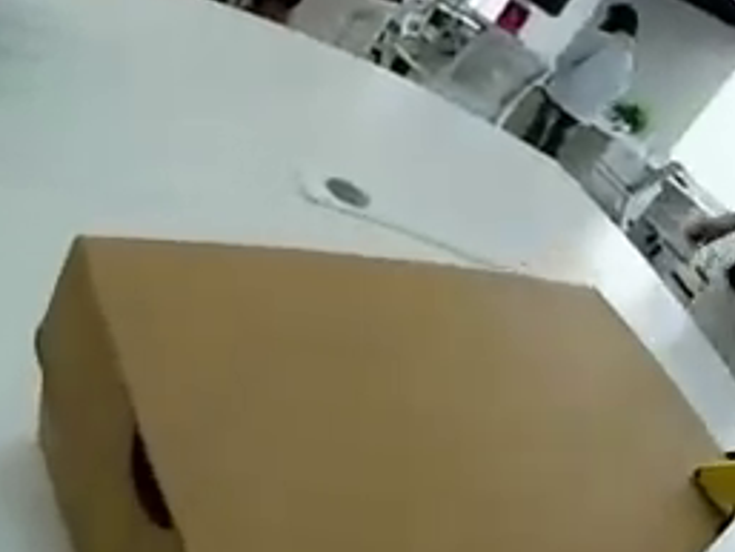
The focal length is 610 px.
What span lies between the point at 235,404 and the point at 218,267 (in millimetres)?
46

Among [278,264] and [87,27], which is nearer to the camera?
[278,264]

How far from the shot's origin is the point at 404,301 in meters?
0.193

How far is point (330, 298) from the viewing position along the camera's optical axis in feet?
0.572

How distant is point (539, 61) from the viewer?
2561 mm

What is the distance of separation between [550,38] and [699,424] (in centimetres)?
662.4

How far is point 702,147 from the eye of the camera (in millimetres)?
5231

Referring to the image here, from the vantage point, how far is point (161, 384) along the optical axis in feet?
0.412

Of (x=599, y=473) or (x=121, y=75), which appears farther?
(x=121, y=75)

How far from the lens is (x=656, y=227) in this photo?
4371mm

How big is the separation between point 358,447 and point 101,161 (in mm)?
306

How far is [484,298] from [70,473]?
15.8 cm

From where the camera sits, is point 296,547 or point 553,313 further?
point 553,313

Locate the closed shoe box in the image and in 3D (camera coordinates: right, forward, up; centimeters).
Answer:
(347, 521), at (-0.4, 12.0, -5.1)

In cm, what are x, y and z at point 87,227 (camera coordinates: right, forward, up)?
(-15.1, 30.5, 3.2)

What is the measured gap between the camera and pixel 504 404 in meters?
0.180

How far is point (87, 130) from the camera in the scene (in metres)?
0.385

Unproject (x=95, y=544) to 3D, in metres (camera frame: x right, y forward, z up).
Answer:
(-0.072, 0.136, -0.068)
